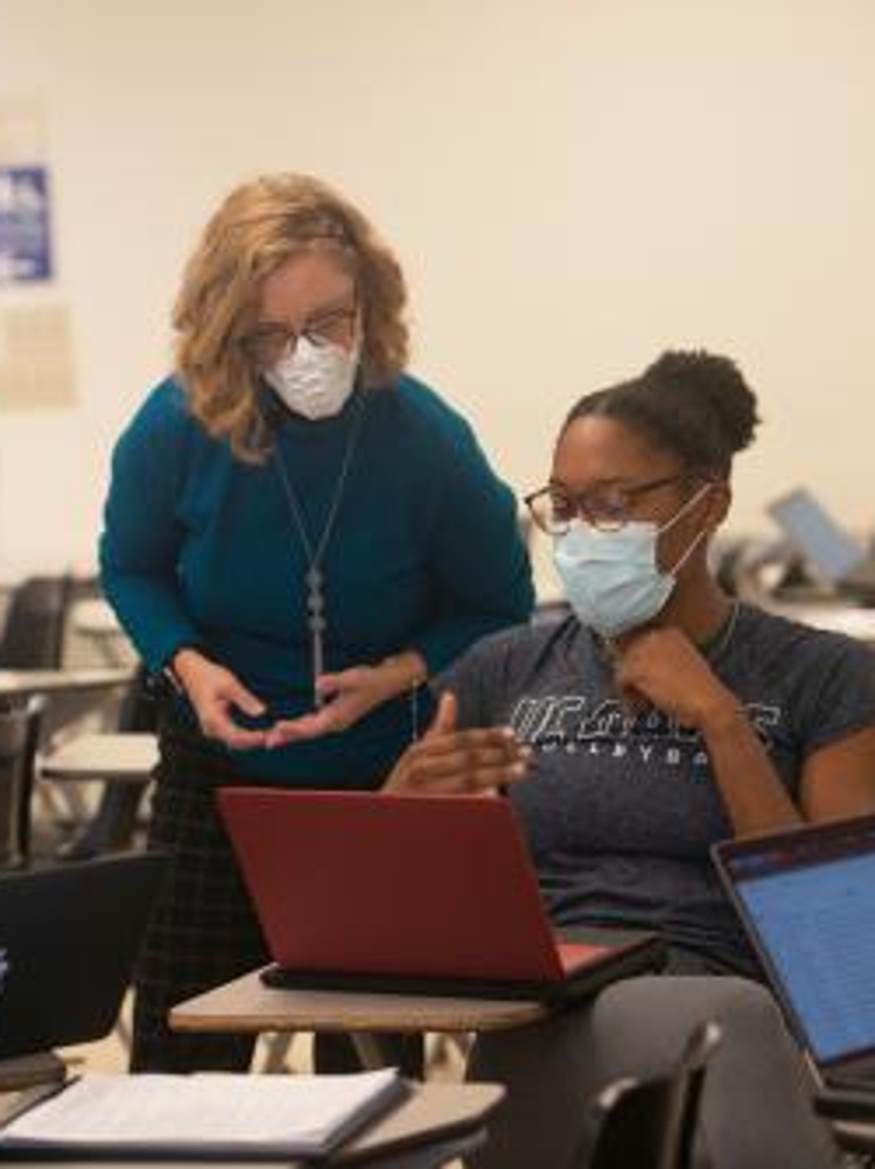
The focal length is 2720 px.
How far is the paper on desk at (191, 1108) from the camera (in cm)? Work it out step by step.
Endpoints: (12, 1121), (384, 1113)
True size ≈ 30.3 cm
Size in pixels = √((384 - 12)² + (1121 - 1113)²) = 372 px
Distance = focal length · true size / size in pixels = 2720 · 30.3 / 372 = 221.5 cm
